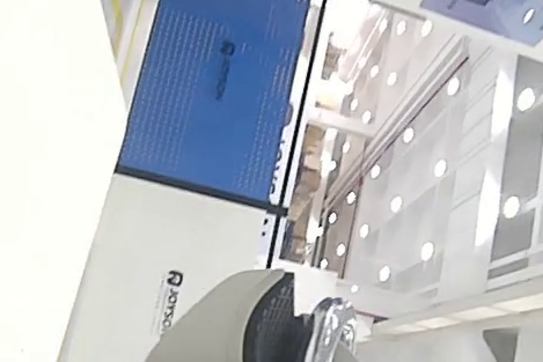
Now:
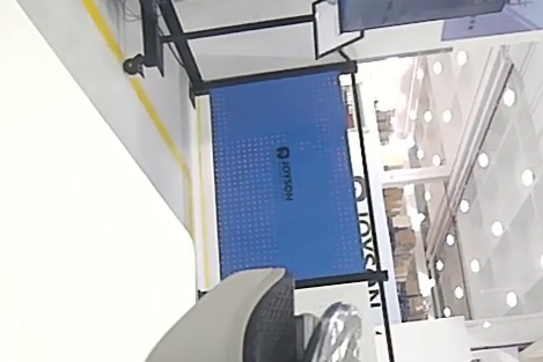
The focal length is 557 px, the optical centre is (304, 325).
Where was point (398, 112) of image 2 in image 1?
[349, 54]
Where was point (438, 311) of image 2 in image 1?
[315, 260]
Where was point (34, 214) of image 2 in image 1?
out of view
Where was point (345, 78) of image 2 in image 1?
out of view
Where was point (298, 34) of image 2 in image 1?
out of view
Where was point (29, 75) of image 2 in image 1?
out of view
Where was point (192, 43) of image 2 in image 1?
out of view
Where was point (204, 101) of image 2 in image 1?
out of view
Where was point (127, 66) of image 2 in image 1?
out of view
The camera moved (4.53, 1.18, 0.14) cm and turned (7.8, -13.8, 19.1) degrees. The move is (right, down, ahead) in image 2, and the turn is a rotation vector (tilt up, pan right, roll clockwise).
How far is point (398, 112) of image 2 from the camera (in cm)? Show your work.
In image 1: (349, 54)
Lens distortion: small
Corrected for the turn = (349, 54) rotated by (-7.8, 13.8, -19.1) degrees = (402, 114)
Disparity in x = 402 − 398 = 4 px, too small to triangulate
Depth ≈ 746.9 cm
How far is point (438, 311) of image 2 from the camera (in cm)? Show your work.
In image 1: (315, 260)
Lens distortion: small
Corrected for the turn = (315, 260) rotated by (-7.8, 13.8, -19.1) degrees = (440, 312)
Disparity in x = 440 − 438 = 2 px, too small to triangulate
Depth ≈ 796.5 cm
